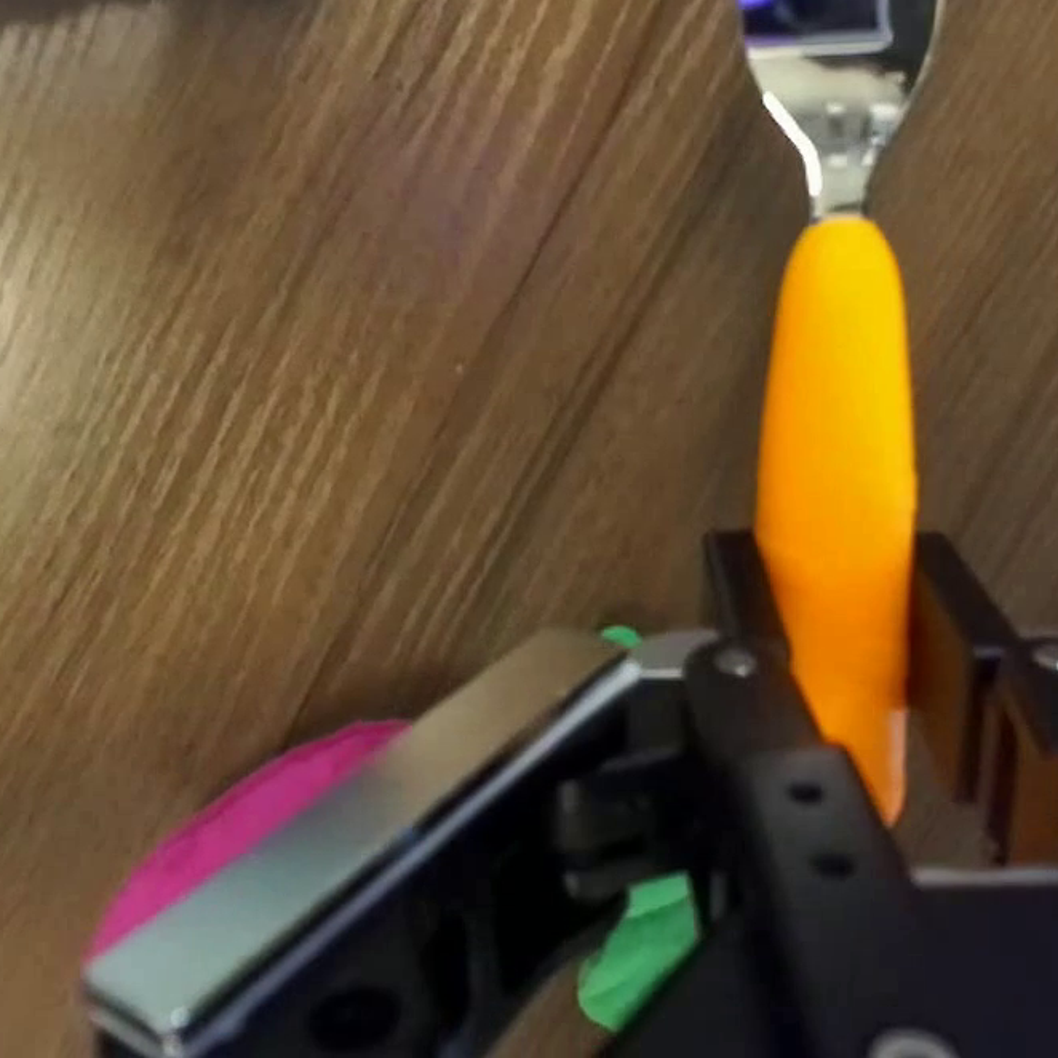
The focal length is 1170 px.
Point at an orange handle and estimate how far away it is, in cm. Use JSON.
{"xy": [841, 435], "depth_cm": 16.1}
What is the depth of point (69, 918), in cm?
23.4
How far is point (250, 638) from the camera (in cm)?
22.4
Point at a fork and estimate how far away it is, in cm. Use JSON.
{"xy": [838, 353], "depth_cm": 16.3}
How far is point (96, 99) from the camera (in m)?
0.19
